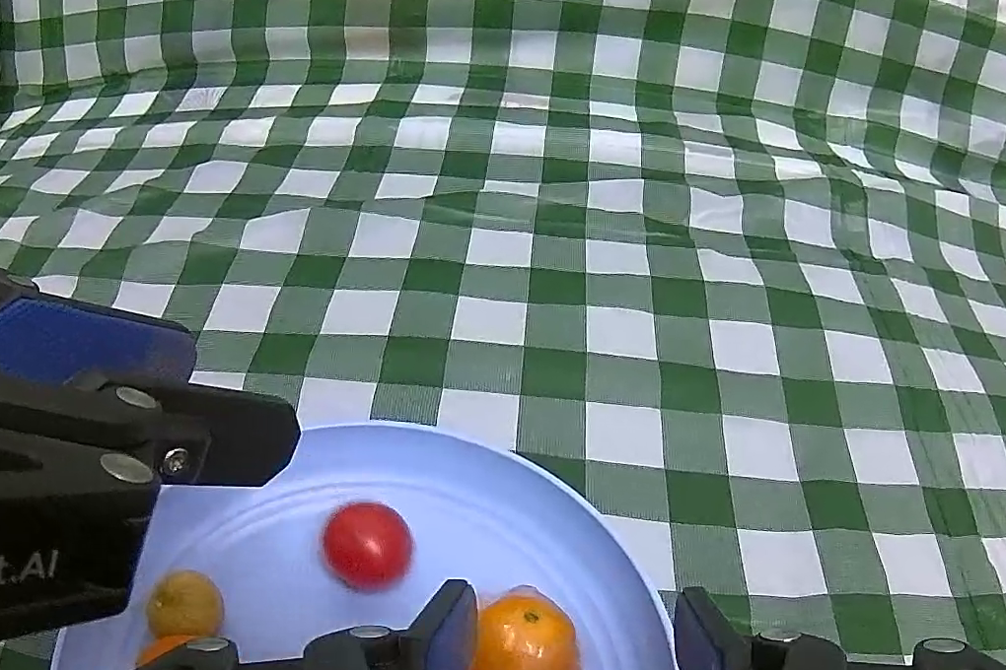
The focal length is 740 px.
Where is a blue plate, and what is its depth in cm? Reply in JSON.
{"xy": [492, 521], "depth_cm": 26.0}
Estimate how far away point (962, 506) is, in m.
0.304
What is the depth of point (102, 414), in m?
0.088
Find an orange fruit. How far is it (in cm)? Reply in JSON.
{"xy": [525, 668], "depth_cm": 19.8}
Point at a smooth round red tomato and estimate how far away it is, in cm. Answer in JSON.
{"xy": [366, 543], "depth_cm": 22.7}
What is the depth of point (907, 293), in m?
0.398
